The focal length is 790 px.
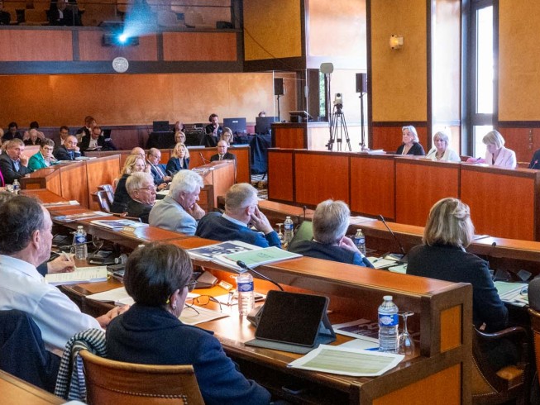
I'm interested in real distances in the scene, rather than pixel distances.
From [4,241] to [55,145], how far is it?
586 inches

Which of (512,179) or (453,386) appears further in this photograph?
(512,179)

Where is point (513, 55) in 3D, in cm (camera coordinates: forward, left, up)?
(1029, -320, 193)

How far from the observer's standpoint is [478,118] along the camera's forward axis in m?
11.6

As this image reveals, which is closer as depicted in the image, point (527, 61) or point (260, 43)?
point (527, 61)

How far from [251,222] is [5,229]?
246 centimetres

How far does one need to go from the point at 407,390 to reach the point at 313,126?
39.1 ft

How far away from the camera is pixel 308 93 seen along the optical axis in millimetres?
16871

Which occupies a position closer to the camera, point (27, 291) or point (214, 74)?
point (27, 291)

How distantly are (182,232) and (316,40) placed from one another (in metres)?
11.4

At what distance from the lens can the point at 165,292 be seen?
7.63 feet

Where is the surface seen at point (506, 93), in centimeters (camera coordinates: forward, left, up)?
(1050, -317, 146)

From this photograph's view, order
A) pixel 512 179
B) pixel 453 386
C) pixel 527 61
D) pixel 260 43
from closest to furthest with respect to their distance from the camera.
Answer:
1. pixel 453 386
2. pixel 512 179
3. pixel 527 61
4. pixel 260 43

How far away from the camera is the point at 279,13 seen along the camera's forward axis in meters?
16.2

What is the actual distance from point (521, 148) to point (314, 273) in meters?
7.98

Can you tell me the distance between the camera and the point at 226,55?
1731 centimetres

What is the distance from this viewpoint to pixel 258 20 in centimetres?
1684

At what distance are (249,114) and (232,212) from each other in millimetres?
15014

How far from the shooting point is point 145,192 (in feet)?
21.4

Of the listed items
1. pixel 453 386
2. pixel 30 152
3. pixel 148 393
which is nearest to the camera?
pixel 148 393

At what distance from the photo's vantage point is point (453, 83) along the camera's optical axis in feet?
38.6

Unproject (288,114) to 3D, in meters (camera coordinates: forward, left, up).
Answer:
(19.56, -0.46, 2.17)

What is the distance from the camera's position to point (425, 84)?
11777 mm
